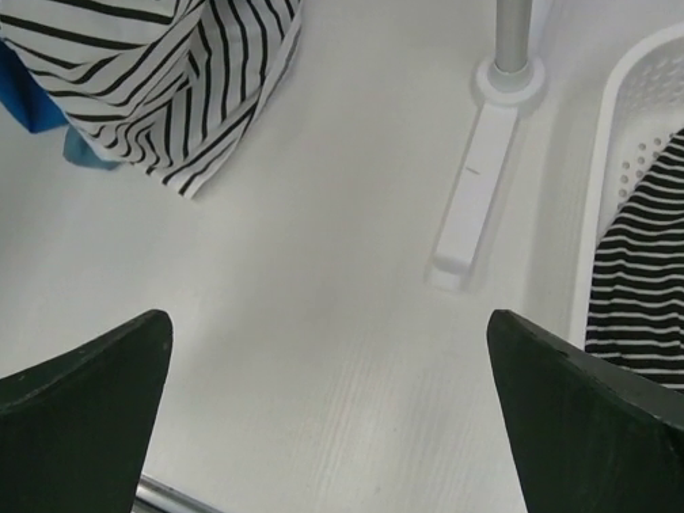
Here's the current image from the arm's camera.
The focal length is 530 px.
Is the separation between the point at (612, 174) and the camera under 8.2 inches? no
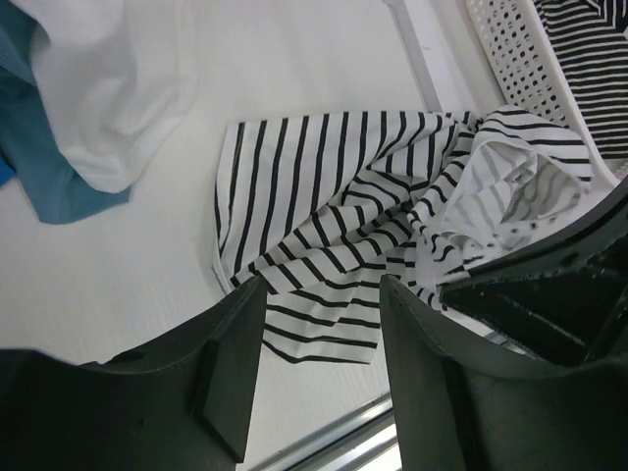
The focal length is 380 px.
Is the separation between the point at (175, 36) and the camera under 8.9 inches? no
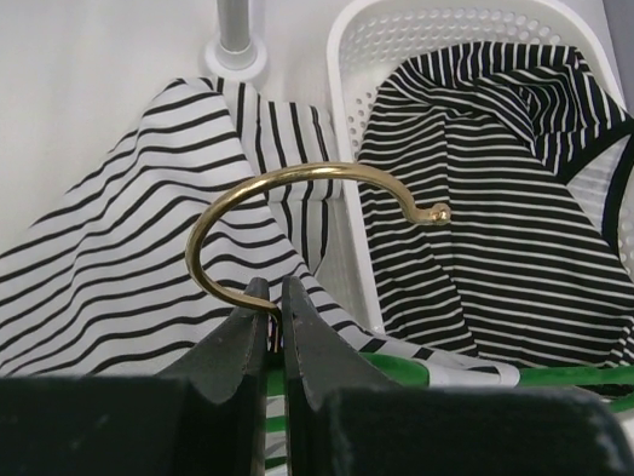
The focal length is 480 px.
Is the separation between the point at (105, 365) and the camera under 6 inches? no
